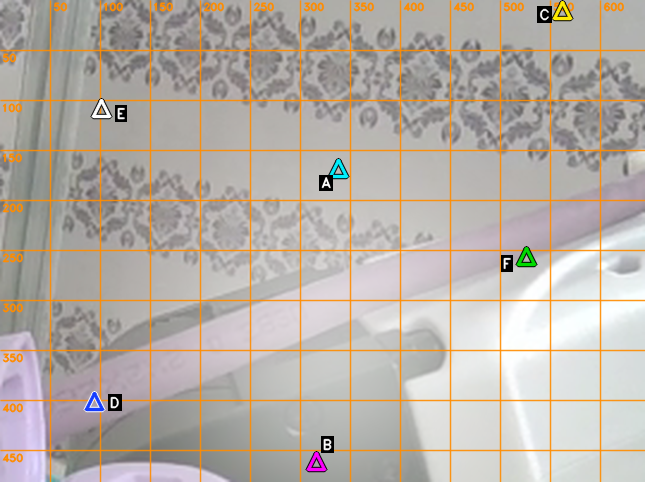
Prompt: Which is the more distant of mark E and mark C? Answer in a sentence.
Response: Out of mark E and mark C, the one further from the camera is mark E.

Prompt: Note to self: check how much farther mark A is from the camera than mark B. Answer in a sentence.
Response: Along the optical axis, mark A is offset behind mark B by 0.58 m.

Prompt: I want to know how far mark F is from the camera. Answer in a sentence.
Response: Looking through the camera, mark F is about 0.17 m away.

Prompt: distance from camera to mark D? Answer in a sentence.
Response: Seen from the camera, mark D lies at a depth of 0.14 m.

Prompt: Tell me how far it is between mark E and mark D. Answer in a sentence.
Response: In the real scene, mark E and mark D are separated by 0.67 m, point to point.

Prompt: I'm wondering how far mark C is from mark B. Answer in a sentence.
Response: Measured in 3D, the distance from mark B to mark C is 0.57 m.

